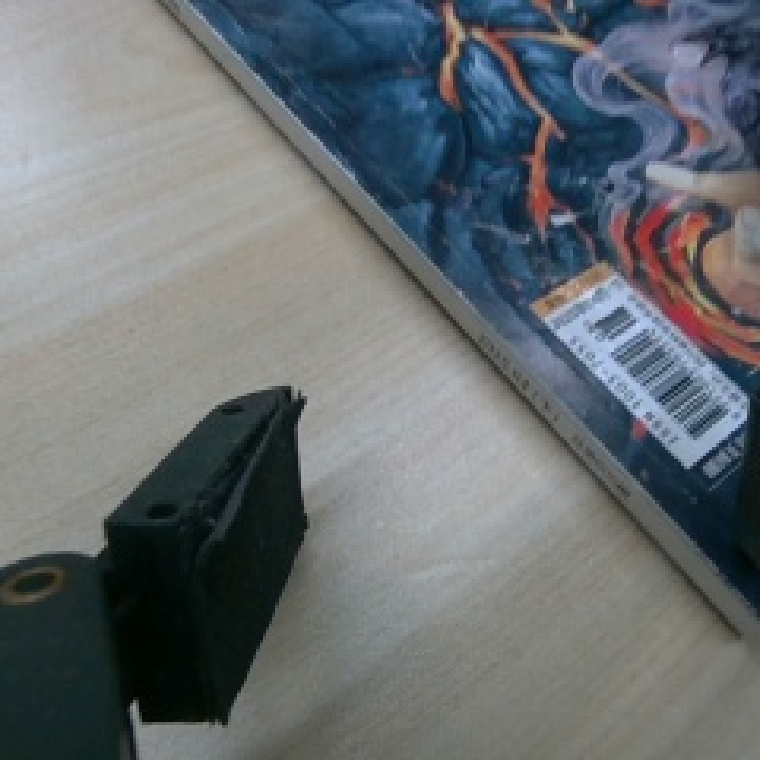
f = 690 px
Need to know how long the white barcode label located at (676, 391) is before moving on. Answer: around 3.9 cm
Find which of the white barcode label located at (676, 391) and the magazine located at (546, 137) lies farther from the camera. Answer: The farther one is the magazine.
